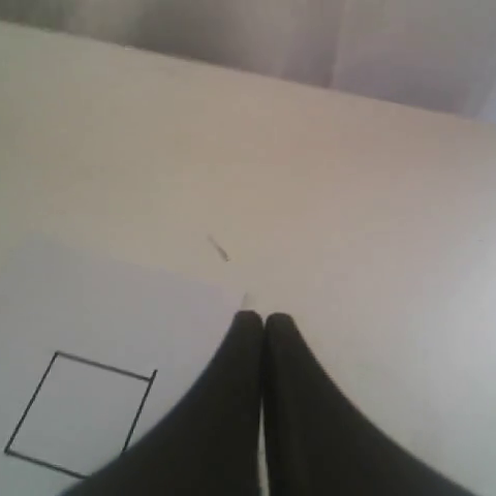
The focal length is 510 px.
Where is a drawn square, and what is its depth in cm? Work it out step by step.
Location: (79, 416)
Edge pixels: (34, 392), (132, 433)
Apparent size = √((132 − 34)² + (433 − 392)²) = 106 px
Physical size ≈ 8.7 cm
Depth = focal length × physical size ÷ apparent size = 510 × 8.7 ÷ 106 = 41.9 cm
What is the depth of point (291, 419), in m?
0.076
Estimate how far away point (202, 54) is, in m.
0.697
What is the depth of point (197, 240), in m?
0.515
